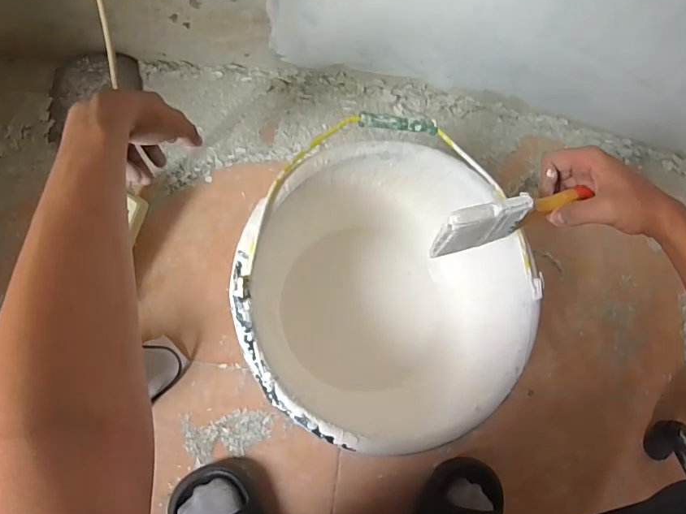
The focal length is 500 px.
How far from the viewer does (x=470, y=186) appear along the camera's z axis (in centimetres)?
48.3

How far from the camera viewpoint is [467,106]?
730mm

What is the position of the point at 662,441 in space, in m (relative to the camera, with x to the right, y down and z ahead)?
(0.528, 0.291, 0.650)

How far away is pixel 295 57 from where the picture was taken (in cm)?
65.0

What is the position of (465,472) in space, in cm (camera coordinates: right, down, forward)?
(16.1, 27.5, 58.7)

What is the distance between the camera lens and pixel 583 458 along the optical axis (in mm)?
658

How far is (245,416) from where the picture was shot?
1.924ft

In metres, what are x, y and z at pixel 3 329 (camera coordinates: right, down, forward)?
(-0.135, 0.029, 0.165)

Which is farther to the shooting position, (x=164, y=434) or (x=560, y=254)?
(x=560, y=254)

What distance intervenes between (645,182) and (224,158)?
509 mm

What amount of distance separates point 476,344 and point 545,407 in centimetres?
24.1

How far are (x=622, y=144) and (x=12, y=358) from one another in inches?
36.20

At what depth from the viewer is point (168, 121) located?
1.257 ft

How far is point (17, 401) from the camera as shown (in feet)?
0.48

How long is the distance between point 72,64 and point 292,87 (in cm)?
32.6

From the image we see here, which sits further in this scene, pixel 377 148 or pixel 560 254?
pixel 560 254

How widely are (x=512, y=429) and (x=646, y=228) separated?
392mm

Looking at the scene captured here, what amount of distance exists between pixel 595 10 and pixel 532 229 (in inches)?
13.19

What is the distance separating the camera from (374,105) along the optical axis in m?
0.70

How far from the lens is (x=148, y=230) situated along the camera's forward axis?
0.61 m

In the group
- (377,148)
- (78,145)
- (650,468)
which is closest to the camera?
(78,145)

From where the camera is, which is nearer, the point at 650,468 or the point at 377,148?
the point at 377,148

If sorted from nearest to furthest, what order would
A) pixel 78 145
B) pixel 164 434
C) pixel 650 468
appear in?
pixel 78 145 → pixel 164 434 → pixel 650 468
